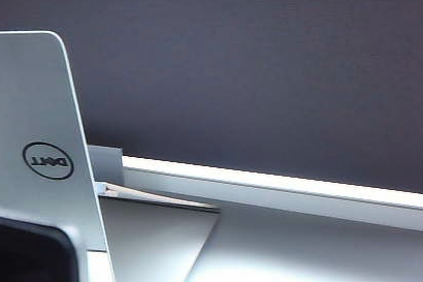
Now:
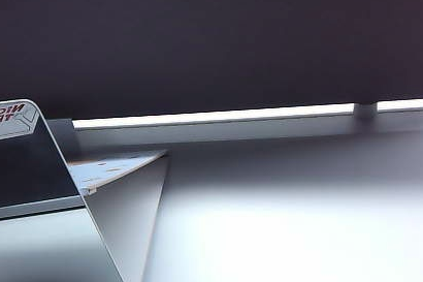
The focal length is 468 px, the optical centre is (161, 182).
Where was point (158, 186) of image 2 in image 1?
[199, 241]
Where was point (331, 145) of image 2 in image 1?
[422, 242]
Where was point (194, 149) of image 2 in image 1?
[252, 211]
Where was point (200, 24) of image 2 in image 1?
[290, 66]
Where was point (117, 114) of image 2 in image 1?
[175, 154]
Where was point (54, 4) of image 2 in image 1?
[137, 20]
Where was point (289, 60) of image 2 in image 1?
[387, 127]
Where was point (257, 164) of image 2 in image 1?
[324, 243]
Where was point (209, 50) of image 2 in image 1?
[295, 98]
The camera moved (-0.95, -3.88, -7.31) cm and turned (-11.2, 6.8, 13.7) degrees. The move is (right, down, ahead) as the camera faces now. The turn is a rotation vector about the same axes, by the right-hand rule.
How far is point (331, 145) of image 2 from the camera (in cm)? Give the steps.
In image 1: (422, 242)
Lens distortion: small
With the camera's turn undone = (422, 242) rotated by (11.2, -6.8, -13.7) degrees = (351, 96)
Disparity in y = 96 - 145 = -49 px
Pixels from centre = 96 - 182 = -86 px
Depth = (focal length * move down - pixels from centre * move ahead) / disparity = (468 * (-3.88) - (-86) * (-7.31)) / (-49) = (-1815.84 - 628.66) / (-49) = -2444.5 / (-49) = 49.9 cm
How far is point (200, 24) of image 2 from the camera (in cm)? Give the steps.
In image 1: (290, 66)
Lens distortion: small
With the camera's turn undone = (290, 66) rotated by (11.2, -6.8, -13.7) degrees = (196, -56)
Disparity in y = -56 - 24 = -80 px
Pixels from centre = -56 - 182 = -238 px
Depth = (focal length * move down - pixels from centre * move ahead) / disparity = (468 * (-3.88) - (-238) * (-7.31)) / (-80) = (-1815.84 - 1739.78) / (-80) = -3555.62 / (-80) = 44.4 cm
